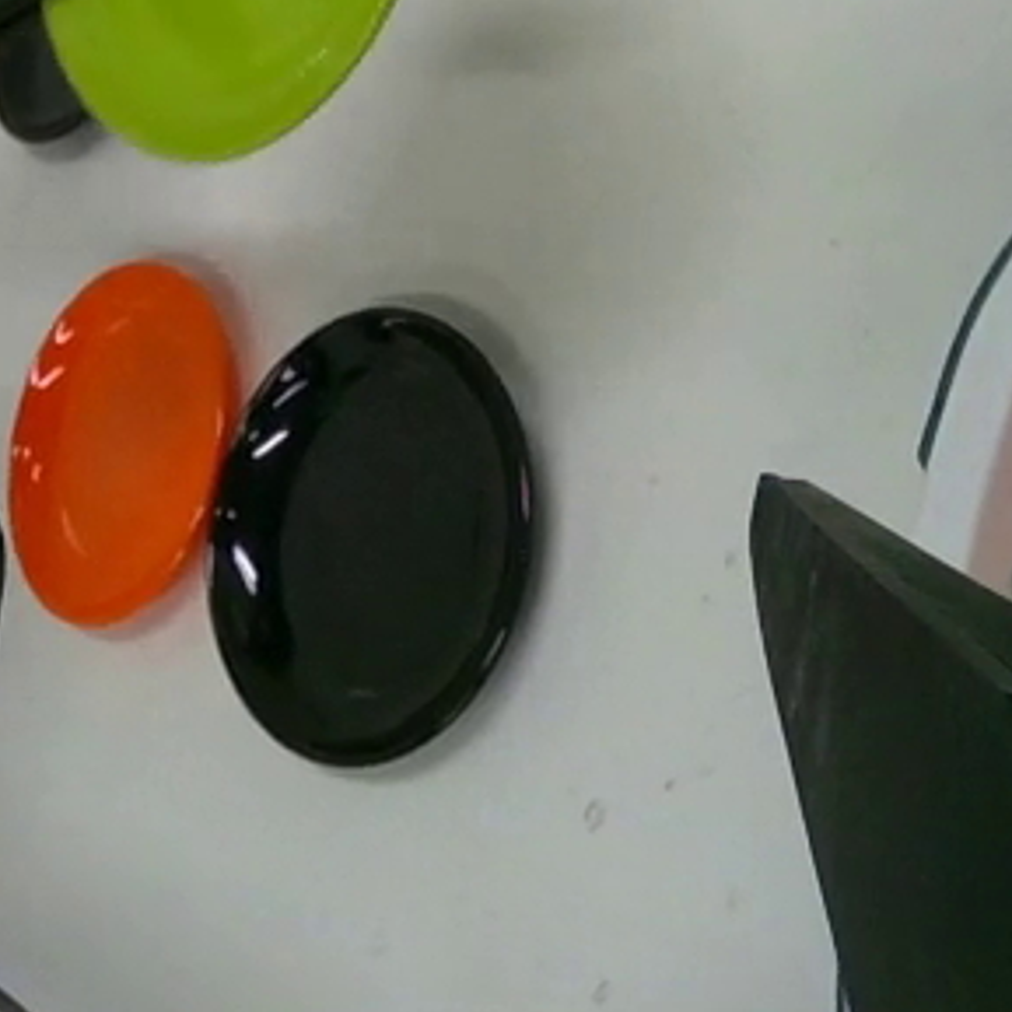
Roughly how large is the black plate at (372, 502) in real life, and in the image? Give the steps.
Actual span ≈ 14.6 cm
Edge pixels: (371, 313), (371, 761)
Span in the image = 761 - 313 = 448 px
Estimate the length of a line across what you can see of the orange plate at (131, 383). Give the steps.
Actual span ≈ 14.9 cm
Edge pixels: (68, 618), (166, 267)
Span in the image = √((166 - 68)² + (618 - 267)²) = 364 px
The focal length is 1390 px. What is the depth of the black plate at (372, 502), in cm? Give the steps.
Distance = focal length · actual span / span in the image = 1390 · 14.6 / 448 = 45.3 cm
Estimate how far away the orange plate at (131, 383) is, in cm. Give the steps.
Distance = focal length · actual span / span in the image = 1390 · 14.9 / 364 = 56.9 cm
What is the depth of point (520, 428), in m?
0.421
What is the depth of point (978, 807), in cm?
8.8
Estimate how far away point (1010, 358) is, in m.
0.247
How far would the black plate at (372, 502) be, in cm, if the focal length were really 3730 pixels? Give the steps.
Distance = focal length · actual span / span in the image = 3730 · 14.6 / 448 = 121.6 cm
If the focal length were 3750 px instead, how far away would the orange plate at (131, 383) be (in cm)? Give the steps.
Distance = focal length · actual span / span in the image = 3750 · 14.9 / 364 = 153.5 cm
